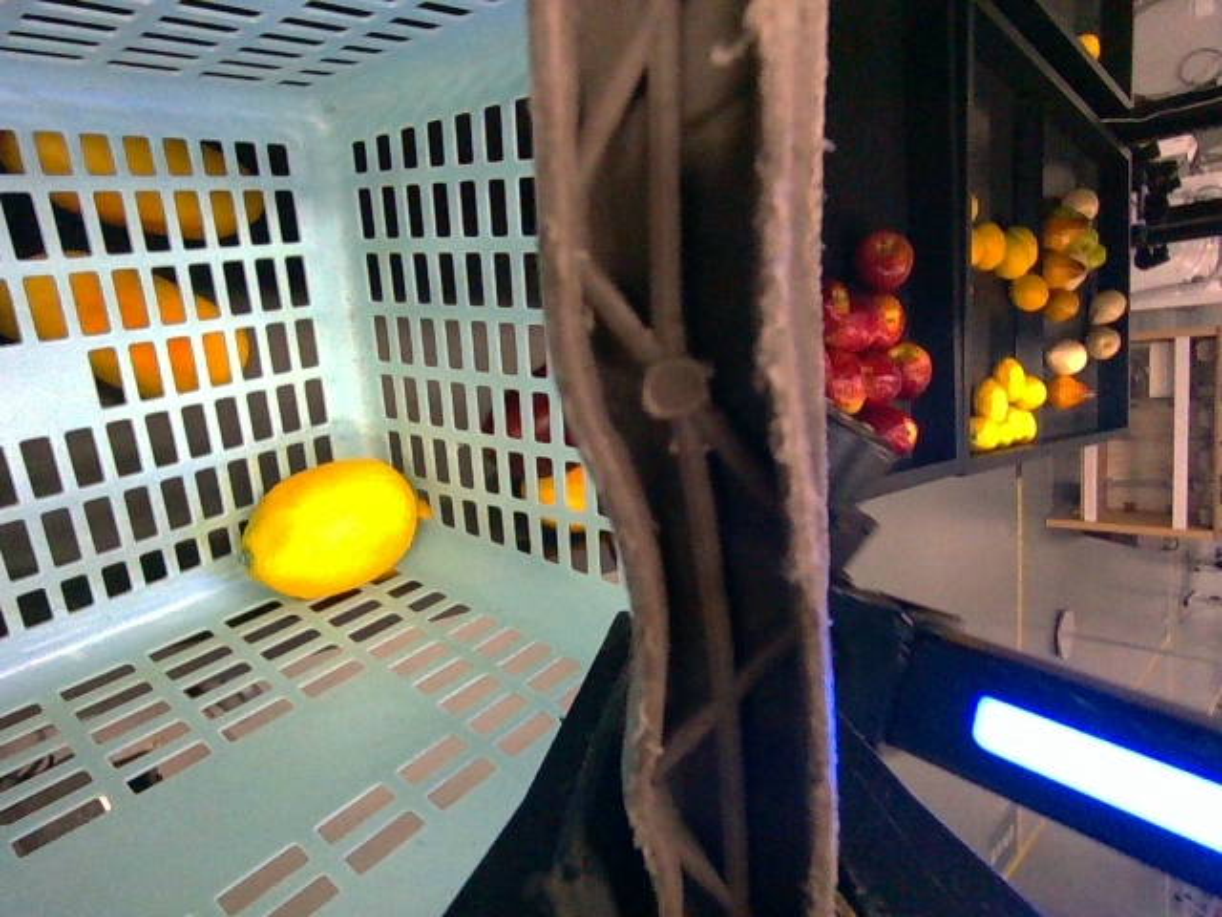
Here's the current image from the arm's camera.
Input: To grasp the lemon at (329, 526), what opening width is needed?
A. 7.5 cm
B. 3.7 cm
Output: A. 7.5 cm
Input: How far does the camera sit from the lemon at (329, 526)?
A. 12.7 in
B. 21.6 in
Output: A. 12.7 in
